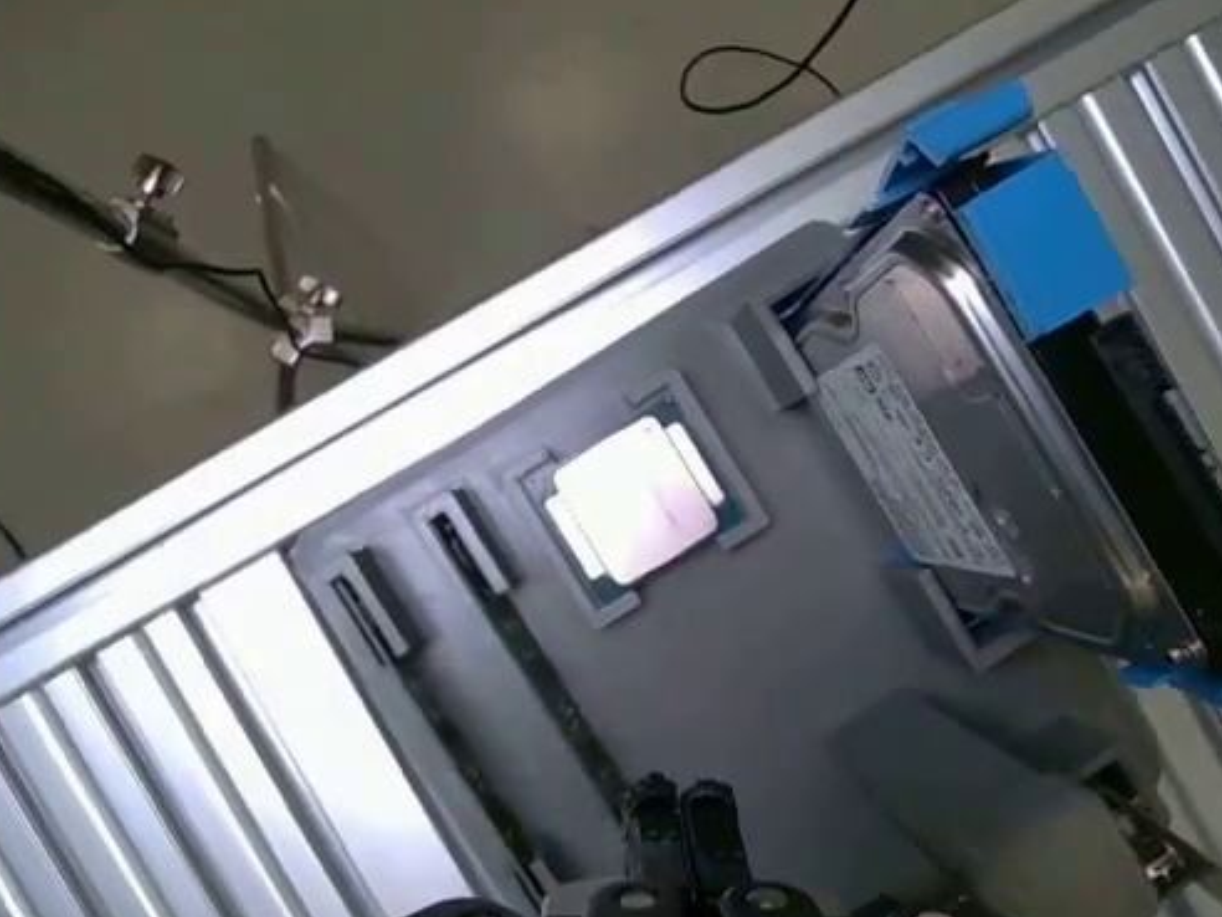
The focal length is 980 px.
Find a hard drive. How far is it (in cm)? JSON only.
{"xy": [1039, 473], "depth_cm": 17.8}
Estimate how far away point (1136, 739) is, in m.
0.32
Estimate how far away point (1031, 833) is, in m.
0.18
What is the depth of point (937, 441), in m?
0.22
